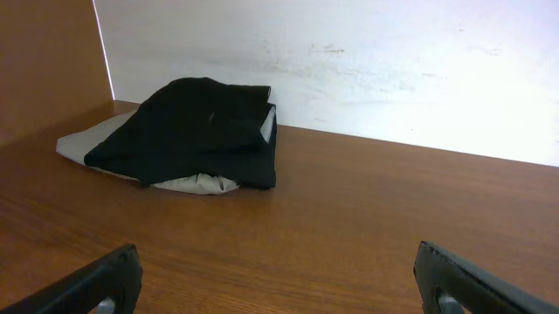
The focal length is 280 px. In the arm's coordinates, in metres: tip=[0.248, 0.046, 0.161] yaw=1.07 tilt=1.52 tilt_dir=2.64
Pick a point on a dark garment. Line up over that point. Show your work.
Dark garment: pixel (189, 135)
Where the gripper would land: below the image
Gap right in the image ≈ -0.136 m
Gap up in the image ≈ 0.344 m
Image right, in the arm's axes = (cos(yaw), sin(yaw)) = (cos(1.07), sin(1.07)) = (0.480, 0.877)
Image up, in the arm's axes = (-sin(yaw), cos(yaw)) = (-0.877, 0.480)
Move = gap right × image right + gap up × image up = -0.136 × (0.480, 0.877) + 0.344 × (-0.877, 0.480) = (-0.367, 0.046) m
New position = tip + move = (0.248, 0.046) + (-0.367, 0.046) = (-0.119, 0.092) m
Length of the move = √((-0.367)² + 0.046²) = 0.370 m
Lined up before the move (within 0.02 m)? 0.370 ≥ 0.02, so no
